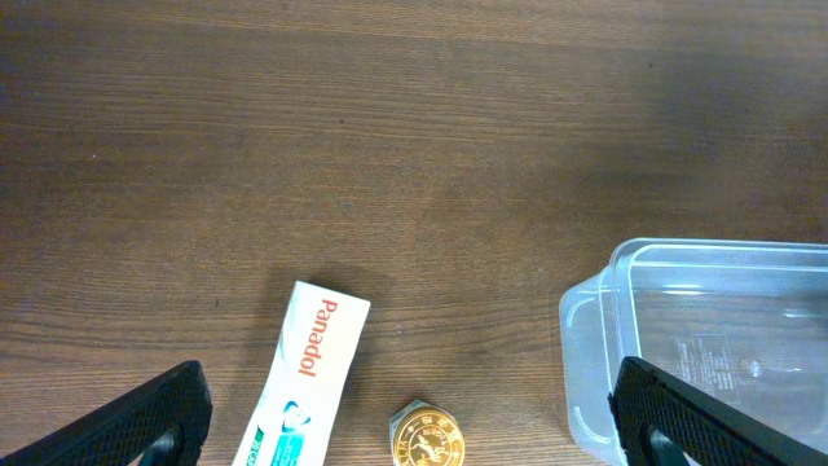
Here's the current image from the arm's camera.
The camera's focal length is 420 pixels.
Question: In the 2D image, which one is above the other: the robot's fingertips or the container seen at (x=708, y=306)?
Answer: The container seen at (x=708, y=306).

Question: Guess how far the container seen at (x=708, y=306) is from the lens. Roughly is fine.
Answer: ~32cm.

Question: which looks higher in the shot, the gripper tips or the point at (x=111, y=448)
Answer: The gripper tips.

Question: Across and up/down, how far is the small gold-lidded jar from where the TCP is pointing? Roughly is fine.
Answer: 1cm to the right, then 13cm down.

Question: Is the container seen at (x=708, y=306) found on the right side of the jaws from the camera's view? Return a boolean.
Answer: True

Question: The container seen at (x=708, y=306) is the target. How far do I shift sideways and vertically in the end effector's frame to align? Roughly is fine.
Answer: 23cm to the right, then 12cm down.

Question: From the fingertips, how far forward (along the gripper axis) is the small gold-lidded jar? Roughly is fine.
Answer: ~9cm.

